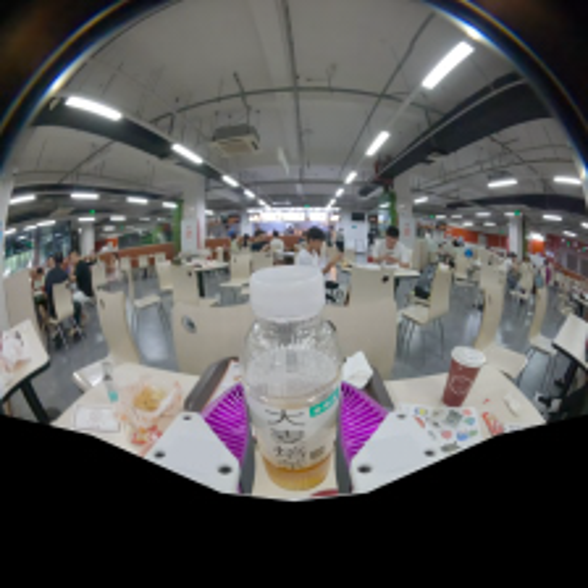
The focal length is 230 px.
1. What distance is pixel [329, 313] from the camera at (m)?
0.77
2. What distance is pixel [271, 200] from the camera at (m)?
7.49
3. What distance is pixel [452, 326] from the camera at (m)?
2.71
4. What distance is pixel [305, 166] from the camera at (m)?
6.41
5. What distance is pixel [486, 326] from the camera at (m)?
1.06
